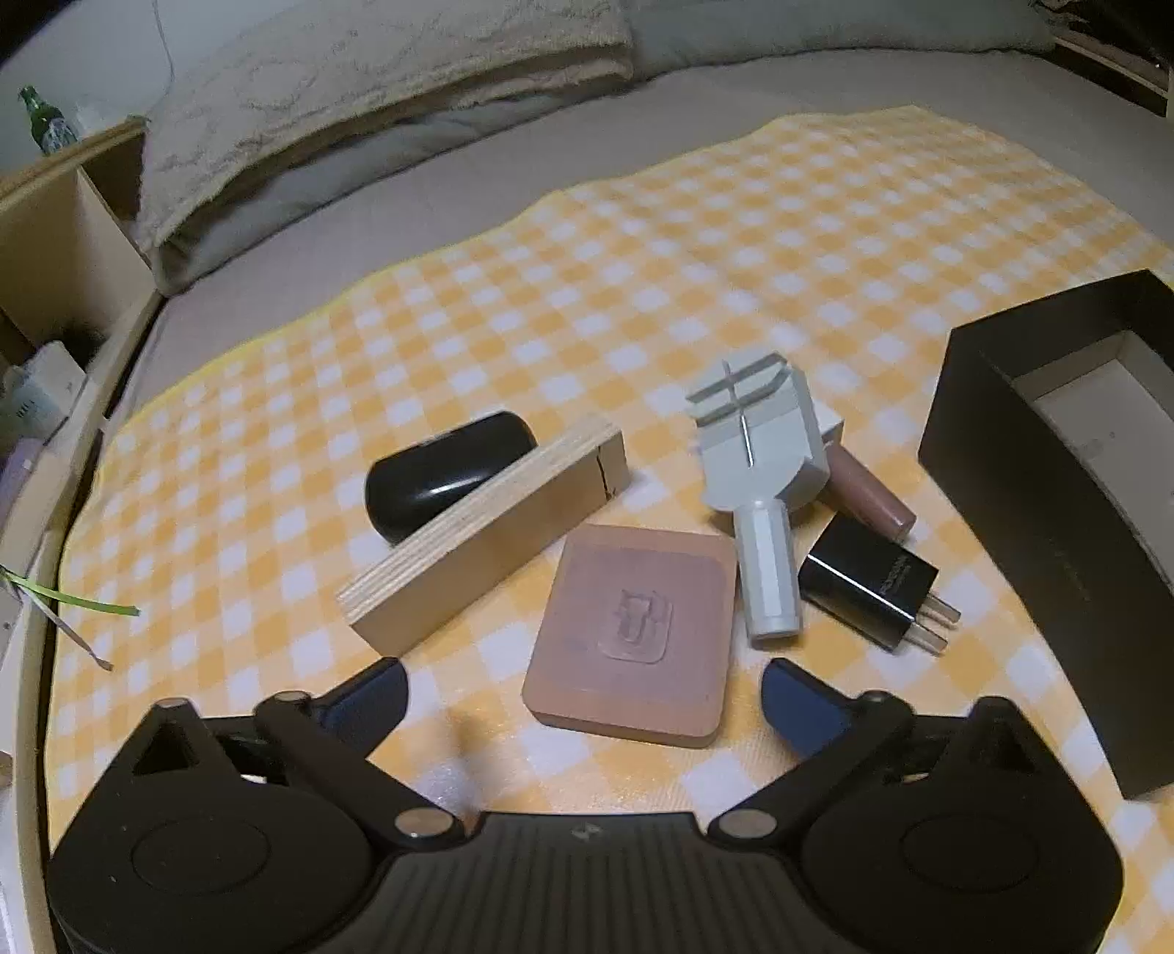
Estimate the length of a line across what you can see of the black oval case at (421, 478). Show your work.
Actual span ≈ 7.6 cm
Opposite edges: (368, 516), (514, 414)
Span in pixels = sqrt((514 - 368)^2 + (516 - 414)^2) = 178 px
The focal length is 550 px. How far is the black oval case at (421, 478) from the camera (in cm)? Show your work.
Depth = focal length * actual span / span in pixels = 550 * 7.6 / 178 = 23.5 cm
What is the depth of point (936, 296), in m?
0.25
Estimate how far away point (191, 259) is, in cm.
51.6
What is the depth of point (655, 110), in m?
0.52
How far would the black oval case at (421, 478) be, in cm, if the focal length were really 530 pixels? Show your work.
Depth = focal length * actual span / span in pixels = 530 * 7.6 / 178 = 22.6 cm
